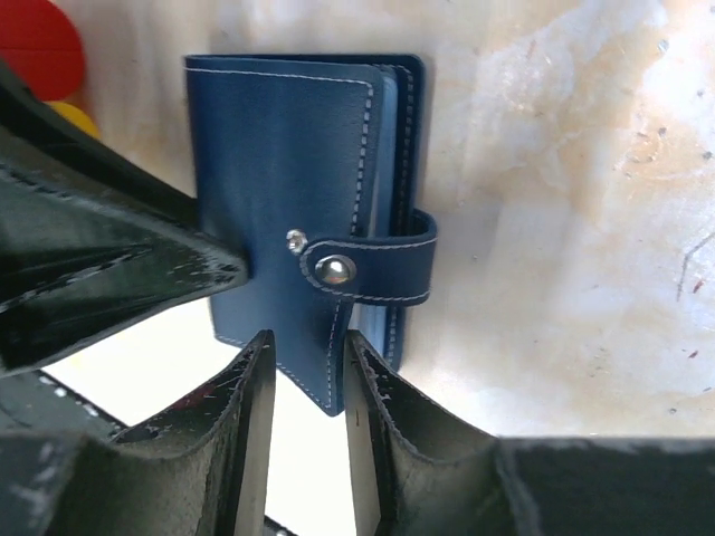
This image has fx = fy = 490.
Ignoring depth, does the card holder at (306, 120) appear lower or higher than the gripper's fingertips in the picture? higher
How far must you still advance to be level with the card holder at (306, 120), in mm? 36 mm
